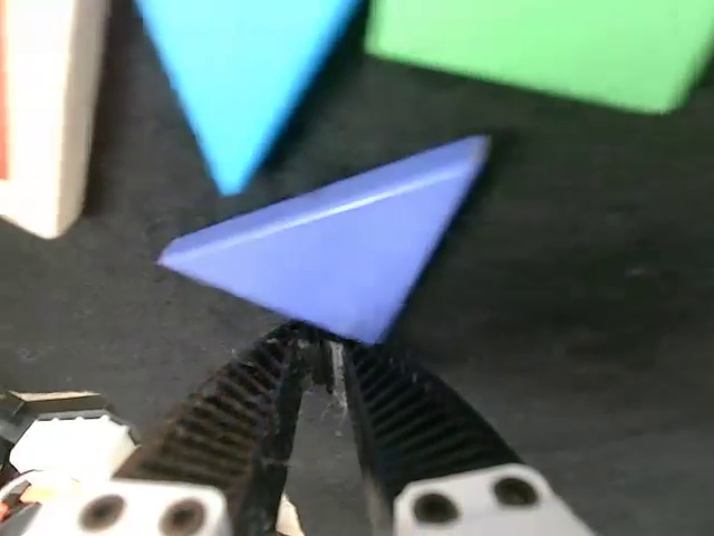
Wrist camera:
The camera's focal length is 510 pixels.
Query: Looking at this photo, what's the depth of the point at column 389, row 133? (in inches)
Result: about 3.2 in
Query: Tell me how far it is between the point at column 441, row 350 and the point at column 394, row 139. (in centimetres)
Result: about 5.1 cm
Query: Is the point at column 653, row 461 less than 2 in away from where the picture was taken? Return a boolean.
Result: false
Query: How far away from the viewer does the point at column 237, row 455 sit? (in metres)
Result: about 0.086 m
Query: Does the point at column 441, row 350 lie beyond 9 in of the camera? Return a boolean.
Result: false
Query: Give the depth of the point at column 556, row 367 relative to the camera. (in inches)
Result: about 4.1 in
